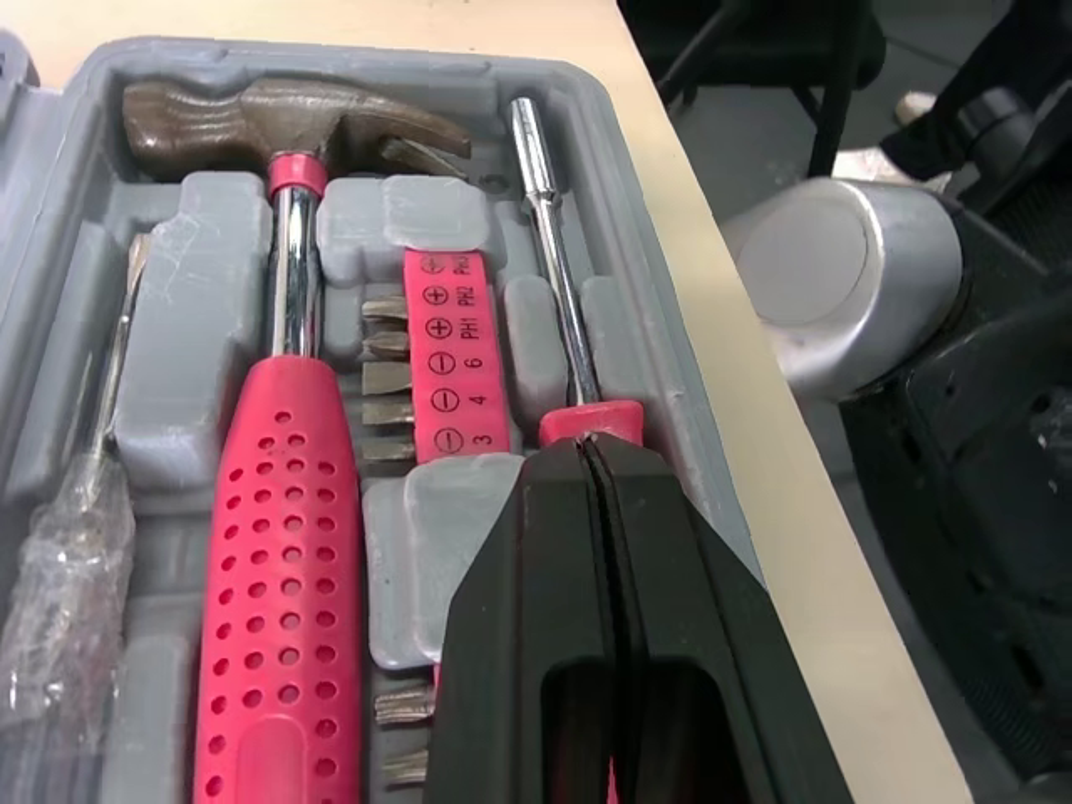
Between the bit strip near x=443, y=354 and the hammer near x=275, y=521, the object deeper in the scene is the bit strip.
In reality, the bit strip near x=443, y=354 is 1.7 cm wide.
